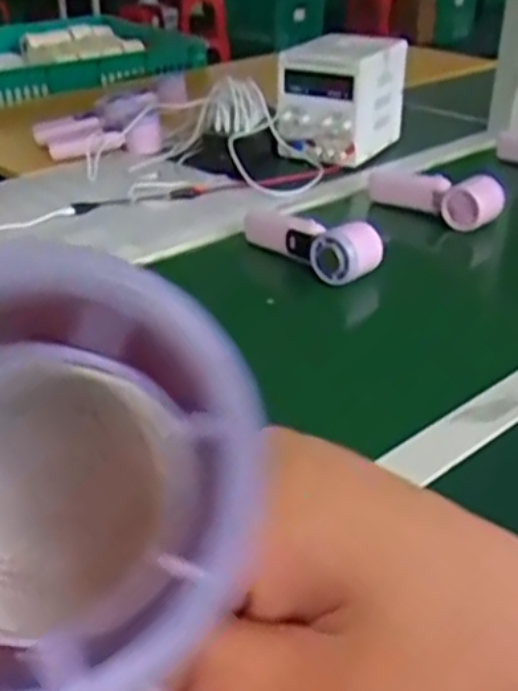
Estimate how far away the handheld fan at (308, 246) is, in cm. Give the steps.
Edges: (246, 239), (384, 255)
Real span ≈ 15.3 cm
Apparent span = √((384 − 246)² + (255 − 239)²) = 139 px
Focal length ≈ 820 px
Distance from the camera = focal length × real span / apparent span = 820 × 15.3 / 139 = 90.3 cm
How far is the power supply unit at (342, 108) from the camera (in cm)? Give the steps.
Edges: (341, 33), (341, 166)
Real span ≈ 20.2 cm
Apparent span = 166 − 33 = 133 px
Distance from the camera = focal length × real span / apparent span = 820 × 20.2 / 133 = 124.5 cm
